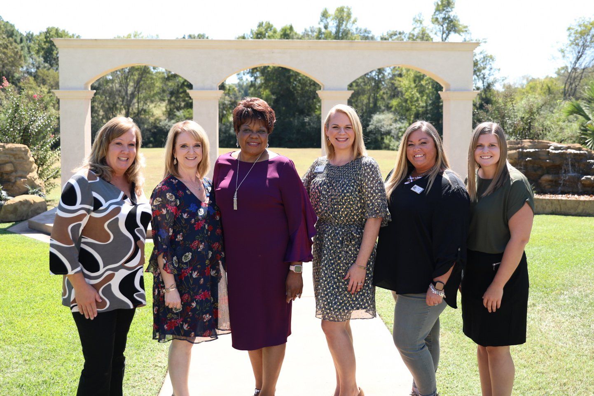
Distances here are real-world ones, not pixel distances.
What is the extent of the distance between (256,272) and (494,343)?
59.5 inches

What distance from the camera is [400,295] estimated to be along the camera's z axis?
315 cm

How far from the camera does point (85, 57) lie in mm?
10852

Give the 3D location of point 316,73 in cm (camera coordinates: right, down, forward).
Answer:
(42, -274, 1103)

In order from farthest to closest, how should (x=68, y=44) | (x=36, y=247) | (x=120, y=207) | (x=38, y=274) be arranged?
(x=68, y=44), (x=36, y=247), (x=38, y=274), (x=120, y=207)

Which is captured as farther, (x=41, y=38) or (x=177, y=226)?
(x=41, y=38)

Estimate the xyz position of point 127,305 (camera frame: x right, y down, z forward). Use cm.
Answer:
(-95, 60, 281)

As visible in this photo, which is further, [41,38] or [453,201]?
[41,38]

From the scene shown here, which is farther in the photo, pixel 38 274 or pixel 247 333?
pixel 38 274

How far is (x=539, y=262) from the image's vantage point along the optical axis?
739cm

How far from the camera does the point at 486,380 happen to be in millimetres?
3221

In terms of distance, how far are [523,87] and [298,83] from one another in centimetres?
2318

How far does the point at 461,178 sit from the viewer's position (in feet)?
10.4

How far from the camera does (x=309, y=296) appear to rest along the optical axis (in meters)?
6.07

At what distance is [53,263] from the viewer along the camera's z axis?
262cm

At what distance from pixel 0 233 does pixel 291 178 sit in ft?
29.2

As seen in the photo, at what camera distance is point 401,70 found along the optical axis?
5016 cm

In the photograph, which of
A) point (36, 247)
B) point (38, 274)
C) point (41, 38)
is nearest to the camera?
point (38, 274)

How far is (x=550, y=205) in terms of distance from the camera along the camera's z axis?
12492mm

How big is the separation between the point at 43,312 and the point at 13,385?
1.73m

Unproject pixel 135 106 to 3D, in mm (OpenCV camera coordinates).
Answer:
(-15038, -8467, 46562)

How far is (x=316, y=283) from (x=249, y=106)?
49.8 inches

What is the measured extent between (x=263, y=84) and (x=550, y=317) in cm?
3918
